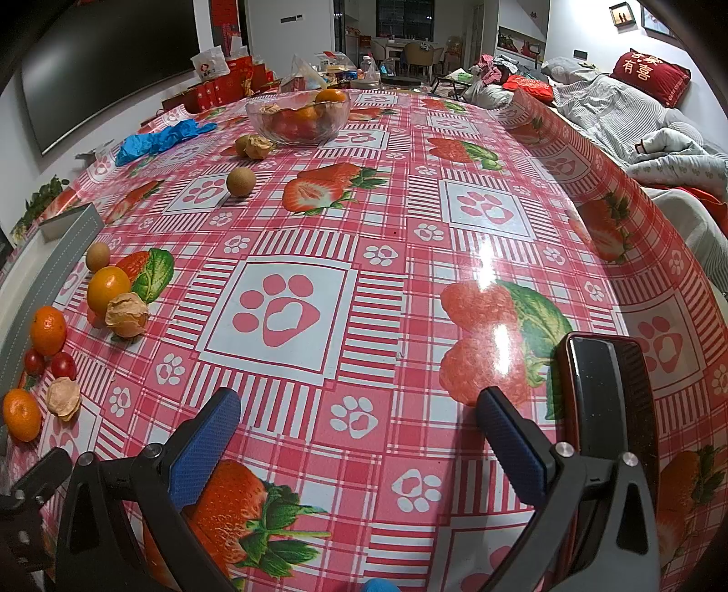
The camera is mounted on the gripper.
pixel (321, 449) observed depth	4 inches
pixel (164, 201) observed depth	9 inches
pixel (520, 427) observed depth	3 inches
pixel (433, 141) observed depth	11 inches
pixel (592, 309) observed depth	5 inches
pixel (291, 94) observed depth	18 inches
